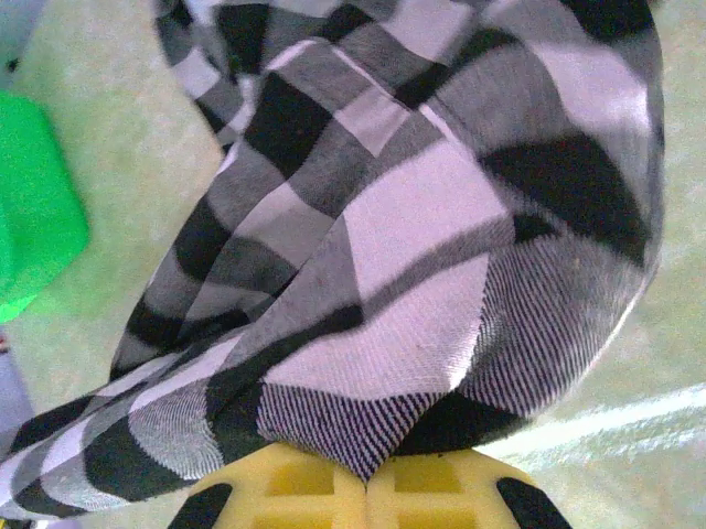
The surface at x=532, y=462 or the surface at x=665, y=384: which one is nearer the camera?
The surface at x=665, y=384.

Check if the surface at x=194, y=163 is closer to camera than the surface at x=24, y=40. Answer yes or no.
Yes.

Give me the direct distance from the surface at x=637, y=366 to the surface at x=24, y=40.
28.1 inches.

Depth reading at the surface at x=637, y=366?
9.3 inches.

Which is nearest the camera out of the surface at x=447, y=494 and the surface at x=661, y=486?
The surface at x=447, y=494.

